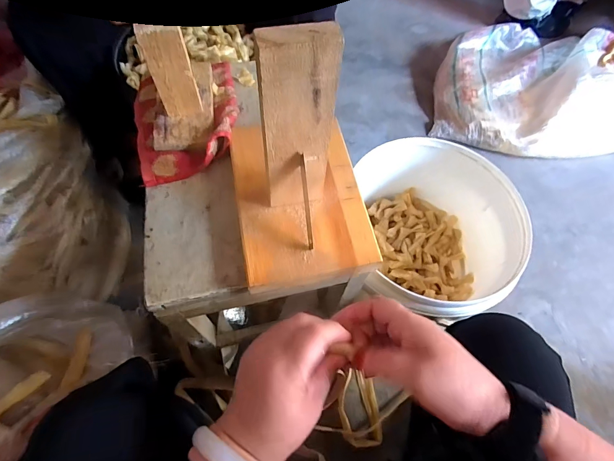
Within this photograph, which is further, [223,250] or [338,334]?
[223,250]

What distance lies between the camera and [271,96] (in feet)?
0.865

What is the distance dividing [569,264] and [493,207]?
442mm

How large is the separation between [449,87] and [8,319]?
1184 mm

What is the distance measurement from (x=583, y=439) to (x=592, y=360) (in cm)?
72.9

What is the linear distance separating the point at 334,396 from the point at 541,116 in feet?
3.120

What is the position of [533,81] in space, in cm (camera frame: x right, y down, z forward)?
(70.3, -46.2, 111.6)

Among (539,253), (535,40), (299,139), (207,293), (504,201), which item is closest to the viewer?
(299,139)

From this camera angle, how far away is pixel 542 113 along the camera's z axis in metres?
1.032

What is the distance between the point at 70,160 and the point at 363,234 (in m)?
0.593

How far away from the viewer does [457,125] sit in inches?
41.99

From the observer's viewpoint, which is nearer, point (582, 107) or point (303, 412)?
point (303, 412)

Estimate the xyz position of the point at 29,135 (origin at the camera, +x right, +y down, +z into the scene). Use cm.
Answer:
(-47.6, -16.3, 61.7)

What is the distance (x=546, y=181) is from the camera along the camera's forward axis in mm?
1021

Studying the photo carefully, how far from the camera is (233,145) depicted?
433 mm

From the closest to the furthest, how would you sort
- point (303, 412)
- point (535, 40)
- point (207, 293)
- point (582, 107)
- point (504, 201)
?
1. point (303, 412)
2. point (207, 293)
3. point (504, 201)
4. point (582, 107)
5. point (535, 40)

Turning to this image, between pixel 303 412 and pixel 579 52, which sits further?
pixel 579 52

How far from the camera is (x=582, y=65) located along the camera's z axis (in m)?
1.027

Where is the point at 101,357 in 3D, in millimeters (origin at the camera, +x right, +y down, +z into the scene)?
(-327, 203, 573)

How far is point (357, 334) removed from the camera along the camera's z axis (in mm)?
322

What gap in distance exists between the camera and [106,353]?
58.2 cm

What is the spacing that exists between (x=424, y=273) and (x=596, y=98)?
32.33 inches

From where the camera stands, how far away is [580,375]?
2.505 ft
